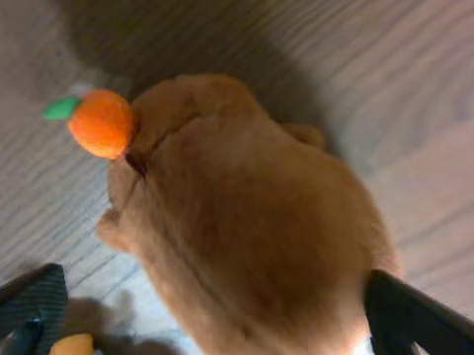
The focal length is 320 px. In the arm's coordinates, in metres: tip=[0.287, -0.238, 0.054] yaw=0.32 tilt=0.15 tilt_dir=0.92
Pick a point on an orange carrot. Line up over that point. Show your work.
Orange carrot: pixel (102, 122)
Spot straight below the gripper: (209, 293)
Offset right in the picture ≈ -0.029 m
Offset up in the picture ≈ 0.049 m
Picture right, in the arm's axes = (cos(yaw), sin(yaw)) = (cos(0.32), sin(0.32)) = (0.949, 0.315)
Picture up, in the arm's axes = (-sin(yaw), cos(yaw)) = (-0.315, 0.949)
Move = offset right × picture right + offset up × picture up = -0.029 × (0.949, 0.315) + 0.049 × (-0.315, 0.949) = (-0.043, 0.037) m
New position = tip + move = (0.287, -0.238) + (-0.043, 0.037) = (0.244, -0.201) m
Distance to move = √((-0.043)² + 0.037²) = 0.057 m
Already lined up (within 0.02 m)? 0.057 ≥ 0.02, so no
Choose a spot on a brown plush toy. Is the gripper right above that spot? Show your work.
Brown plush toy: pixel (243, 217)
Spot straight below the gripper: (209, 293)
Offset right in the picture ≈ 0.009 m
Offset up in the picture ≈ 0.025 m
Picture right, in the arm's axes = (cos(yaw), sin(yaw)) = (cos(0.32), sin(0.32)) = (0.949, 0.315)
Picture up, in the arm's axes = (-sin(yaw), cos(yaw)) = (-0.315, 0.949)
Move = offset right × picture right + offset up × picture up = 0.009 × (0.949, 0.315) + 0.025 × (-0.315, 0.949) = (0.001, 0.027) m
New position = tip + move = (0.287, -0.238) + (0.001, 0.027) = (0.288, -0.211) m
Distance to move = √(0.001² + 0.027²) = 0.027 m
Lined up (within 0.02 m)? 0.027 ≥ 0.02, so no
